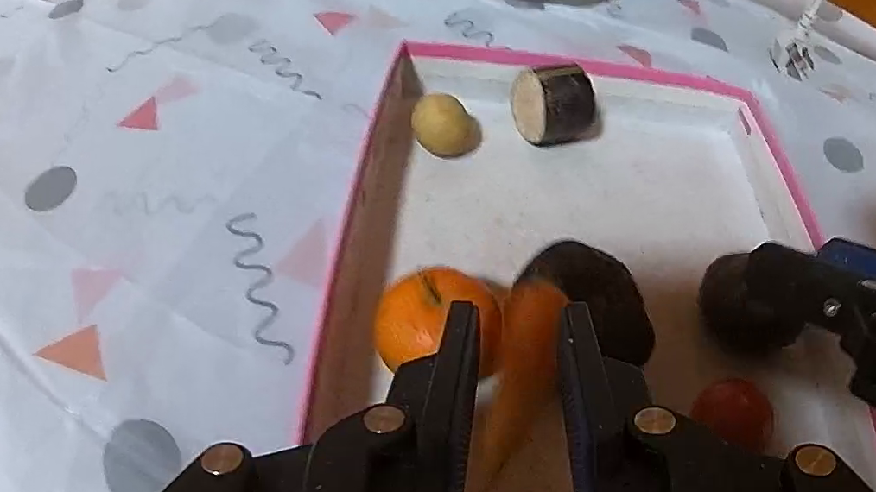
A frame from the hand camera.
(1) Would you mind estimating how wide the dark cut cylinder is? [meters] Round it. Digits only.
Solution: 0.04
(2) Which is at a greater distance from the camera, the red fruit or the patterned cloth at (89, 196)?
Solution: patterned cloth
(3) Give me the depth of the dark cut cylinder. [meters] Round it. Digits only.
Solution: 0.23
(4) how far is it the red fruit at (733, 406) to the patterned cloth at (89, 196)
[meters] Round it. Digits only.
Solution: 0.27
